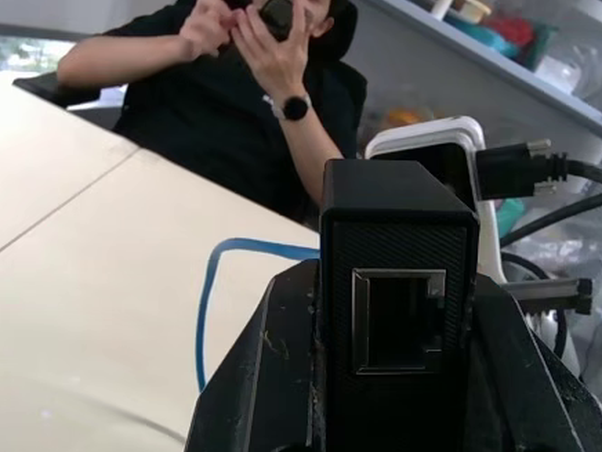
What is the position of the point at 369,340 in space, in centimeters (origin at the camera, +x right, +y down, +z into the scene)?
(0.9, 1.6, 7.3)

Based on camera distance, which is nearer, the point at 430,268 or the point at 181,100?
the point at 430,268

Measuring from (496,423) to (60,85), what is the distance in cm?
103.1

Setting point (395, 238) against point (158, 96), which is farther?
point (158, 96)

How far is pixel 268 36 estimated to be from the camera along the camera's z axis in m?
0.831

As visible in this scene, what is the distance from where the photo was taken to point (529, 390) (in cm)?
6.2

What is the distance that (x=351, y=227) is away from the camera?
0.071 m

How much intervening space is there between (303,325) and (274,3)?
839 millimetres

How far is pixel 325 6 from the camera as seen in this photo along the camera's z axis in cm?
107.7

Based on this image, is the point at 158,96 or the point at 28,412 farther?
the point at 158,96

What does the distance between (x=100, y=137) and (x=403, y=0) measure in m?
1.029

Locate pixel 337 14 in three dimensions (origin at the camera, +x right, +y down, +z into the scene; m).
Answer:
(0.075, -0.432, 1.121)

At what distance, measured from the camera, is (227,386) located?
0.068m

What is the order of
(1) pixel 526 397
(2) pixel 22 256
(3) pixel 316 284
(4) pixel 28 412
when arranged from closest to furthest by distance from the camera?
(1) pixel 526 397 → (3) pixel 316 284 → (4) pixel 28 412 → (2) pixel 22 256

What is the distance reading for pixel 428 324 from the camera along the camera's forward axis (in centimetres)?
7.3

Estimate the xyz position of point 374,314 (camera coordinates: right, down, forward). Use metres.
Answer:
(0.010, 0.012, 0.073)

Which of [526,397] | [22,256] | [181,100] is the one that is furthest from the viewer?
[181,100]

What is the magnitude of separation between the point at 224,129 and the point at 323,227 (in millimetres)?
944

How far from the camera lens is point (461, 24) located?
1518 mm

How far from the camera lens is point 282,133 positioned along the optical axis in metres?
1.003

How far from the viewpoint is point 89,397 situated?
0.331 metres

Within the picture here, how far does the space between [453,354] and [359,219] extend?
0.074 feet
